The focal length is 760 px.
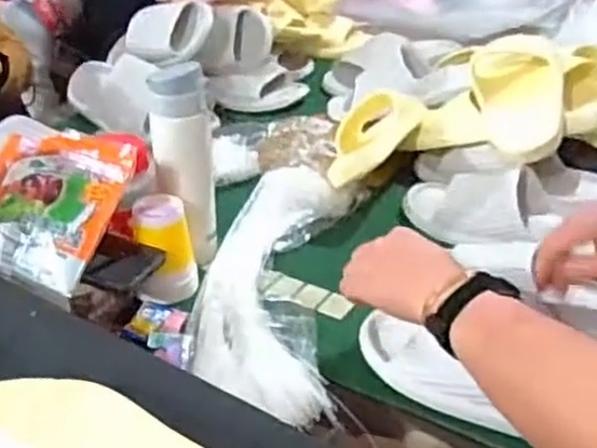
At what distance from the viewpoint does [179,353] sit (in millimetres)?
737

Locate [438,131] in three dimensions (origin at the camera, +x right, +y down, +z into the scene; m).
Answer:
(0.174, -0.119, 1.038)

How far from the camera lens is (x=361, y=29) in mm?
1518

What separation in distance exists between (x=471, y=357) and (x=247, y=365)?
0.694 ft

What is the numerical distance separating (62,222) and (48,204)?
30 millimetres

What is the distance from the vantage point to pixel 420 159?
105.5 cm

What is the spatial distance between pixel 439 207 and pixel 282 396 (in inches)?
14.25

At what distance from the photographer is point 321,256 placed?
93.5cm

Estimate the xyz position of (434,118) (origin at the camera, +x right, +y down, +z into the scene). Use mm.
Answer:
(171, -138, 1057)

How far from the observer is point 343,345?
76.9 centimetres

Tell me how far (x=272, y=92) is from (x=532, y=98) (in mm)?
446

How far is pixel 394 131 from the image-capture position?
101.9 centimetres

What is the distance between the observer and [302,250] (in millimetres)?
938

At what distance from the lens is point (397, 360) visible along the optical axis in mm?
708

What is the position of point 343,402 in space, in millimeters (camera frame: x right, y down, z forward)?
(37, 156, 682)

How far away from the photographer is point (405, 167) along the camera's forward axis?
1.097 meters
